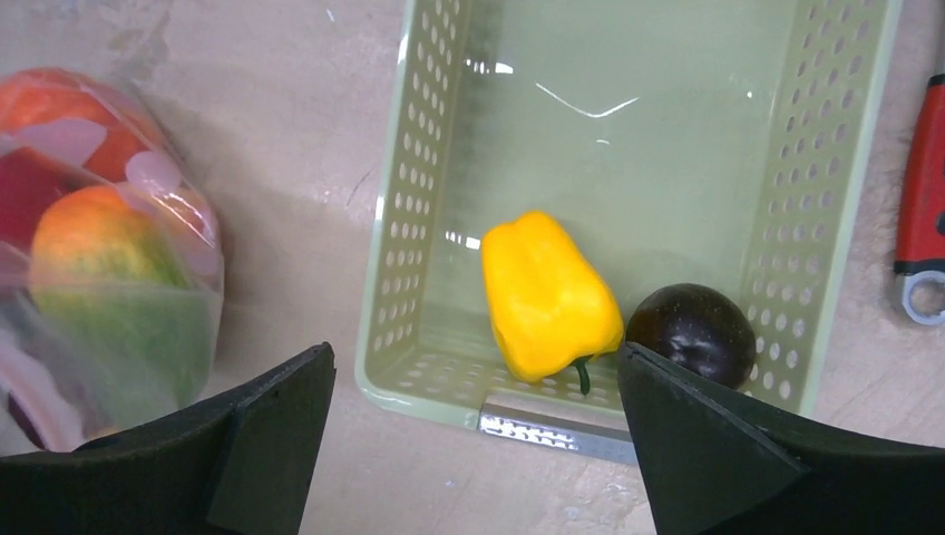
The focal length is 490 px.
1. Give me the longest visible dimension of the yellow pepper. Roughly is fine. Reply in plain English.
Approximately 0.10 m.
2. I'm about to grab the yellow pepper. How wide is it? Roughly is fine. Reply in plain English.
I'd estimate 0.06 m.
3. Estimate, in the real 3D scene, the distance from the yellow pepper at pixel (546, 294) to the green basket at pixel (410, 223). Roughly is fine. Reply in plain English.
I'd say 0.08 m.
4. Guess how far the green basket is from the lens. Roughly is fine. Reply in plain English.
Around 0.27 m.
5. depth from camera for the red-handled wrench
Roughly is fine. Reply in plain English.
Approximately 0.26 m.
